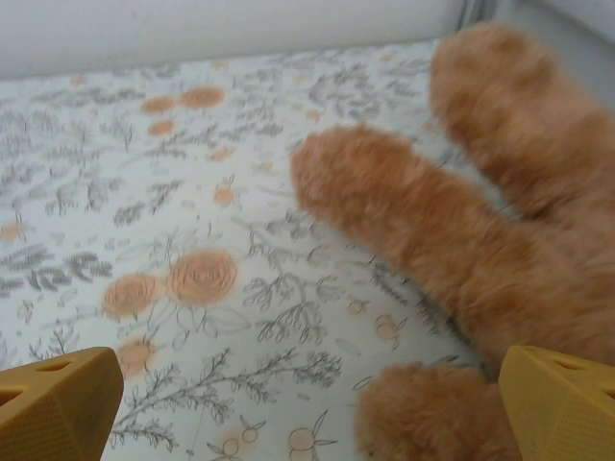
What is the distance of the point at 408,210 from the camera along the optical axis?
0.178 m

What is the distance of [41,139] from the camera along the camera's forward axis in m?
0.311

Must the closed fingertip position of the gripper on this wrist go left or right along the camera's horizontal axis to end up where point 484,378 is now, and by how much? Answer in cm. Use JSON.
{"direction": "right", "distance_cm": 6.7}

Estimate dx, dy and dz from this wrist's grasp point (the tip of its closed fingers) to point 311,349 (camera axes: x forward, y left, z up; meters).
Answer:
(0.096, -0.001, -0.026)

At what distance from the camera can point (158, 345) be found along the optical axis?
0.629ft

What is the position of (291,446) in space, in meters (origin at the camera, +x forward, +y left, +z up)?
(0.161, 0.007, -0.092)

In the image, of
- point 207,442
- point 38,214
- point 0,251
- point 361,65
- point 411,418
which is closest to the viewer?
point 411,418

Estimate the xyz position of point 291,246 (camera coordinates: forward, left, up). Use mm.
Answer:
(233, 10, -10)

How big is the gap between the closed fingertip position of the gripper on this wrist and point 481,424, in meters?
0.078

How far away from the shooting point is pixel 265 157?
0.957 ft

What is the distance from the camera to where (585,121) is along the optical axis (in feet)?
0.515

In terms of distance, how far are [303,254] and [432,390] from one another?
0.355 feet

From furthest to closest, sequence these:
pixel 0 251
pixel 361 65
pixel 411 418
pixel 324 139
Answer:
pixel 361 65, pixel 0 251, pixel 324 139, pixel 411 418

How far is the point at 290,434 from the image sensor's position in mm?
164

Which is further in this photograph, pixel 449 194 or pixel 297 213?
pixel 297 213

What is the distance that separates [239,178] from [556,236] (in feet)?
0.656

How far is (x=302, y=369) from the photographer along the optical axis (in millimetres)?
183

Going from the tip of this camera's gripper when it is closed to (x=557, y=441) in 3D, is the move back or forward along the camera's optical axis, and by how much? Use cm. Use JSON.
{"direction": "back", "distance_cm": 1.9}

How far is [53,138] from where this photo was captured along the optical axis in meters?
0.312

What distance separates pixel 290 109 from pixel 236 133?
5.7 cm

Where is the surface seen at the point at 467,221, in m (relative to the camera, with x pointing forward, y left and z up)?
(0.170, -0.071, 0.004)

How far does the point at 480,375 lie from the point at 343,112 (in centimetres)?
24.6

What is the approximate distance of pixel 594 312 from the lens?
123 millimetres

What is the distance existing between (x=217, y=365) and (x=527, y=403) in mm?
140

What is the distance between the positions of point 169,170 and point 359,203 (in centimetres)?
16.4

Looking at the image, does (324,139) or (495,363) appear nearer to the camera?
(495,363)

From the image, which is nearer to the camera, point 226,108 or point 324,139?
point 324,139
